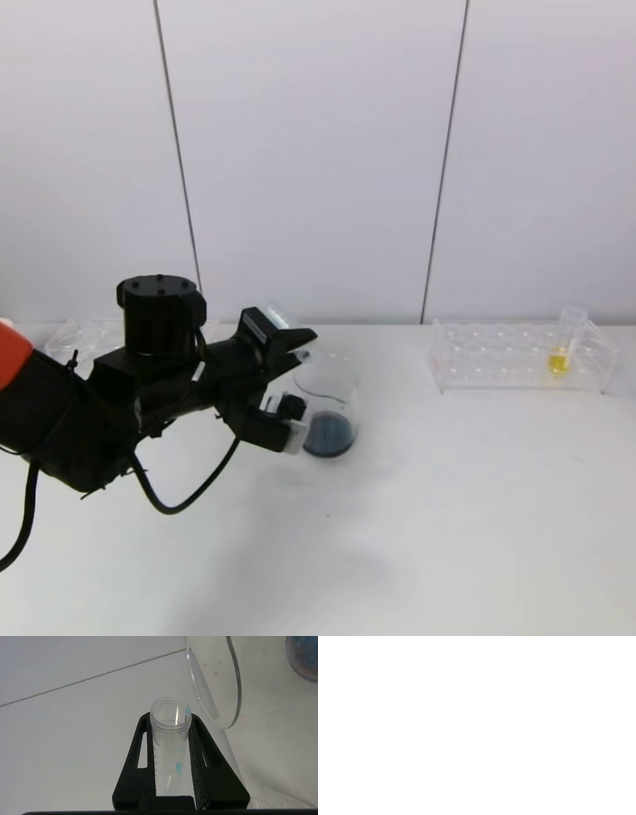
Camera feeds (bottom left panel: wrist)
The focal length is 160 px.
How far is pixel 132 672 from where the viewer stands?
410 mm

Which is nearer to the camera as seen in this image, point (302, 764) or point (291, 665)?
point (291, 665)

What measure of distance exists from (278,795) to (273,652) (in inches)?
8.84

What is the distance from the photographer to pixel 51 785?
37.5 centimetres

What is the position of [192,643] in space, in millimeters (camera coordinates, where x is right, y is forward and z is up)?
(91, 414, 209)

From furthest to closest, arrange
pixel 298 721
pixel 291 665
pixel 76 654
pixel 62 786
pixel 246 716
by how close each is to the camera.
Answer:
pixel 76 654, pixel 62 786, pixel 246 716, pixel 298 721, pixel 291 665

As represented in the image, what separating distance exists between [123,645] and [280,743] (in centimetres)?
40.4

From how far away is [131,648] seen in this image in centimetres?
41.8

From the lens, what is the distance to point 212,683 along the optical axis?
0.386 meters

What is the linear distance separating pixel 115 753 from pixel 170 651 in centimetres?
29.5

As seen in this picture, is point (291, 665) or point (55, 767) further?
point (55, 767)

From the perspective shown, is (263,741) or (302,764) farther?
(263,741)

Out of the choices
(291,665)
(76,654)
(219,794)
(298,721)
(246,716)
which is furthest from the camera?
(76,654)

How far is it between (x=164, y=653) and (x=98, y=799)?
1.289 ft

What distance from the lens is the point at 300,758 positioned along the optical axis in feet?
0.653

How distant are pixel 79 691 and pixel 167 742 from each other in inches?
14.28

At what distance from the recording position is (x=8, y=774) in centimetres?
38.0

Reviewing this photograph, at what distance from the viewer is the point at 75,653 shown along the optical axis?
415 millimetres

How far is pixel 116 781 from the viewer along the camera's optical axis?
37.2cm

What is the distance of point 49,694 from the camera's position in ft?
1.324

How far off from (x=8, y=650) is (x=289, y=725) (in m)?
0.630

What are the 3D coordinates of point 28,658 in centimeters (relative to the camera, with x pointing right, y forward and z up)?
(-33.6, 41.5, 17.3)

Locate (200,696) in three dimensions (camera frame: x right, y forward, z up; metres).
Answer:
(0.110, 0.403, 0.071)
